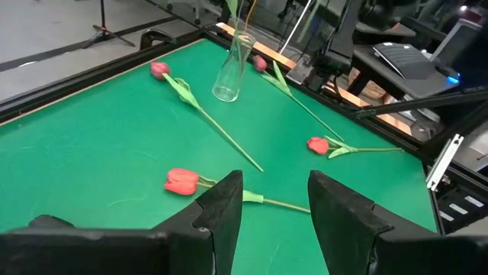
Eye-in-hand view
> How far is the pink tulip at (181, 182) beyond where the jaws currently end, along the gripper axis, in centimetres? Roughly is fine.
22 centimetres
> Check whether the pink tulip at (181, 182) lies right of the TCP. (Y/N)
N
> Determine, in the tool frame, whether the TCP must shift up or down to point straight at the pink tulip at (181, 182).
down
